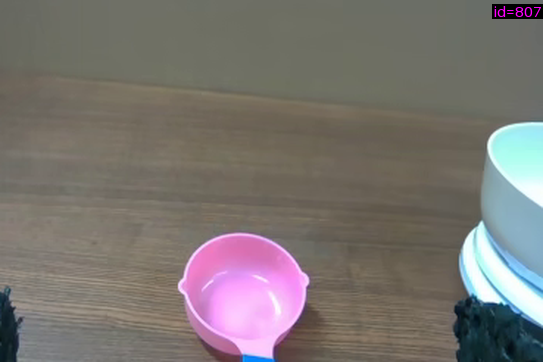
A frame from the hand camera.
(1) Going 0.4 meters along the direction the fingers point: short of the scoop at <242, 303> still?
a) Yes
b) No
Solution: b)
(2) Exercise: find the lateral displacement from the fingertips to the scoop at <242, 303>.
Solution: Left: 0.005 meters
